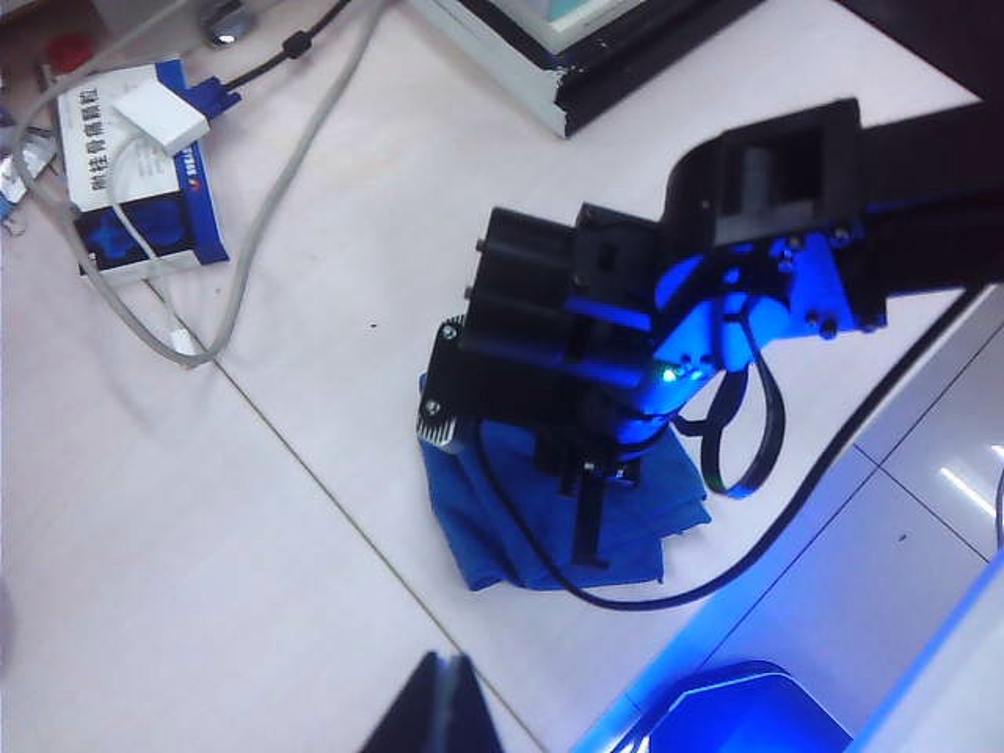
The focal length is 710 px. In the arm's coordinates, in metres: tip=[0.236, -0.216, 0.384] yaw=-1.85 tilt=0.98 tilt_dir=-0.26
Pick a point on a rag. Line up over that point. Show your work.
Rag: at (518, 535)
Going straight down, the gripper lands at: (504, 727)
Gap right in the picture: about 0.006 m
Gap up in the picture: about 0.104 m
Picture right, in the arm's axes = (cos(yaw), sin(yaw)) = (cos(-1.85), sin(-1.85)) = (-0.276, -0.961)
Picture up, in the arm's axes = (-sin(yaw), cos(yaw)) = (0.961, -0.276)
Move = gap right * picture right + gap up * picture up = 0.006 * (-0.276, -0.961) + 0.104 * (0.961, -0.276) = (0.098, -0.034) m
New position = tip + move = (0.236, -0.216) + (0.098, -0.034) = (0.334, -0.250) m
Distance to move = sqrt(0.098^2 + (-0.034)^2) = 0.104 m
Lined up already (within 0.02 m)? 0.104 >= 0.02, so no
